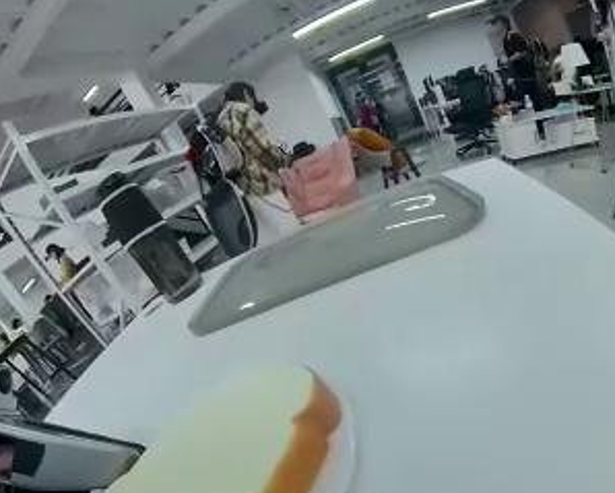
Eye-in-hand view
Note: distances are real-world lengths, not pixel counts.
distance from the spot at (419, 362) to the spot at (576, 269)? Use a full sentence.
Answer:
The spot at (419, 362) and the spot at (576, 269) are 120 mm apart.
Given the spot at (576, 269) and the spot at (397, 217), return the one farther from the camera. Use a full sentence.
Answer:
Checking the spot at (576, 269) against the spot at (397, 217), the farther from the camera turns out to be the spot at (397, 217).
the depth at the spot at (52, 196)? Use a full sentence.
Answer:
The range from the camera to the spot at (52, 196) is 1581 mm.
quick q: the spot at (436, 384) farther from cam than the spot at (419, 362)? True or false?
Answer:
false
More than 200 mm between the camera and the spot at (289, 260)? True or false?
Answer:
true
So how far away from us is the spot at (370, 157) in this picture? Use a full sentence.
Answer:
From the lens, the spot at (370, 157) is about 2637 mm away.
